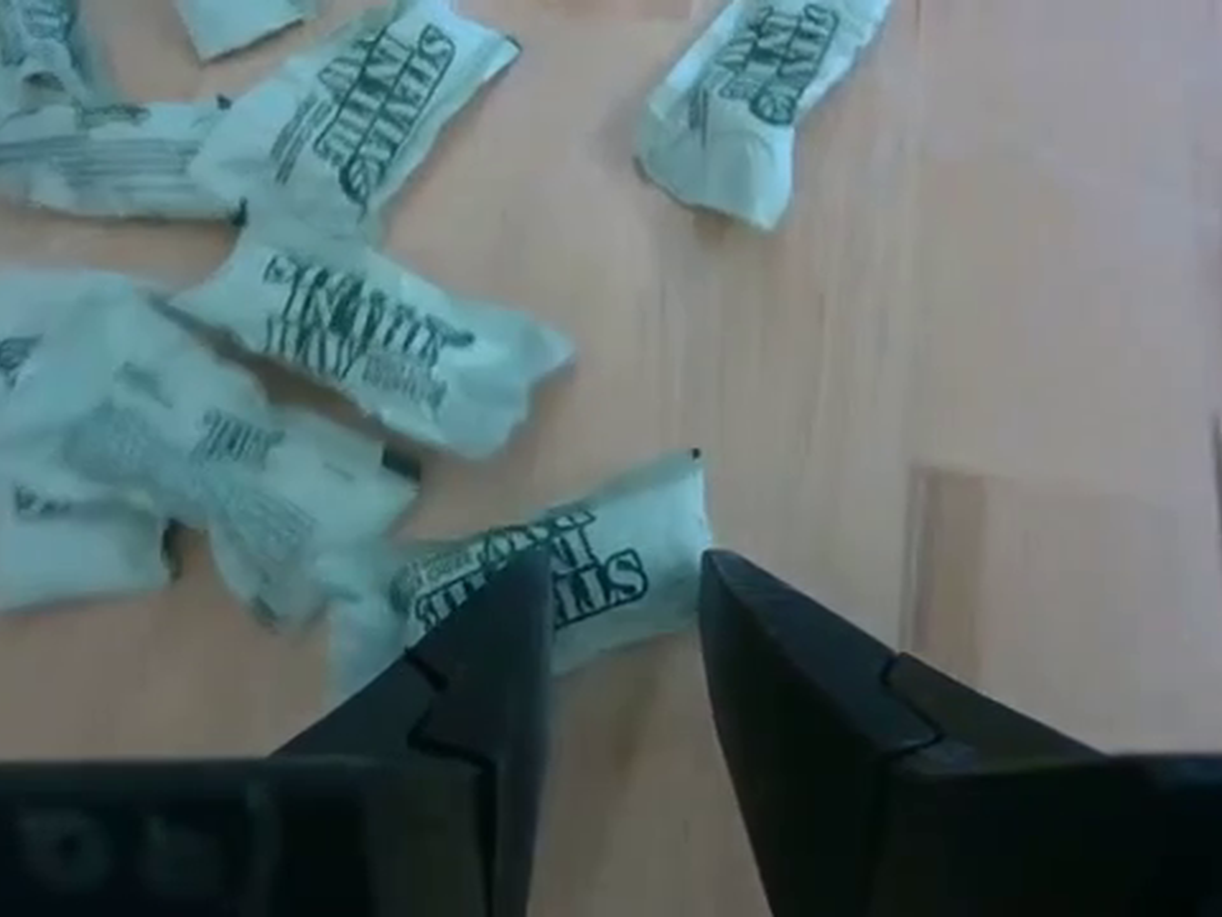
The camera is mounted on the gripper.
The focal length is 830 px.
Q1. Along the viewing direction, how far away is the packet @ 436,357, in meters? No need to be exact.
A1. about 0.12 m

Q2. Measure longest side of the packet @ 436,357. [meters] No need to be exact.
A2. about 0.05 m

